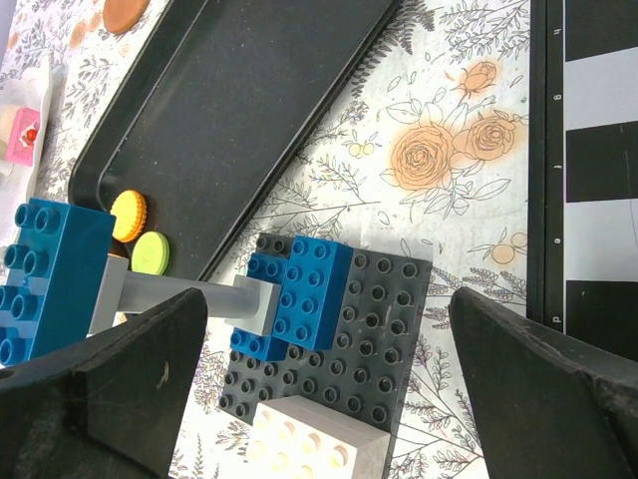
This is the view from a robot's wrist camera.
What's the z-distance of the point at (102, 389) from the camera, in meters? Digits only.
0.083

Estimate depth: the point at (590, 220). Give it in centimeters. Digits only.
18.7

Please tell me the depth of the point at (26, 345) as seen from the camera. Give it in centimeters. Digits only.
15.5

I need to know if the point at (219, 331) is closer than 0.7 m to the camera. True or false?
true

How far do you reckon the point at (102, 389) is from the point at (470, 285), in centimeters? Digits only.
19.3

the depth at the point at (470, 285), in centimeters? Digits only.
23.1

